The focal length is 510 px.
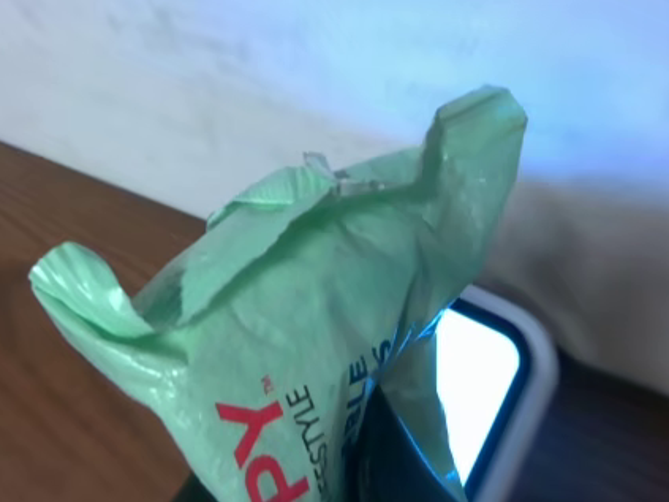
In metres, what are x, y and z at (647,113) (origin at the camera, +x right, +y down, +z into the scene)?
(0.095, -0.042, 0.162)

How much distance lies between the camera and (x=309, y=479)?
0.213 ft

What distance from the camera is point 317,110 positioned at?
0.22 m

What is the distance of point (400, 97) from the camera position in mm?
193

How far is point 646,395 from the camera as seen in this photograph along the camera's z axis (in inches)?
10.78

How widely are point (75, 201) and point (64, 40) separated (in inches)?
5.09

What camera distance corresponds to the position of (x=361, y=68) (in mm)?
191

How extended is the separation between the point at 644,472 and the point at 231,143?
0.826 feet

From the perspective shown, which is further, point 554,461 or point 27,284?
point 27,284

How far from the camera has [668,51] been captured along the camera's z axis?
14.6 centimetres

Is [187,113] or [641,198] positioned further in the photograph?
[187,113]

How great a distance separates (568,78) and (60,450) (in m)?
0.28

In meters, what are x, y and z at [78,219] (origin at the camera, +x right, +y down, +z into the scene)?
(-0.179, -0.022, 0.343)

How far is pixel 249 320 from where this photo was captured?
0.07m

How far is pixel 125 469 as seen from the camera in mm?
249

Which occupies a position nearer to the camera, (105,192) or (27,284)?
(27,284)

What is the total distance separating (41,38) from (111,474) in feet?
0.77

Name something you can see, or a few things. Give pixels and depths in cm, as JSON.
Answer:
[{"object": "white barcode scanner", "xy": [505, 390], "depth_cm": 19.0}, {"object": "light green snack packet", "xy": [312, 334], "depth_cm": 7.7}]
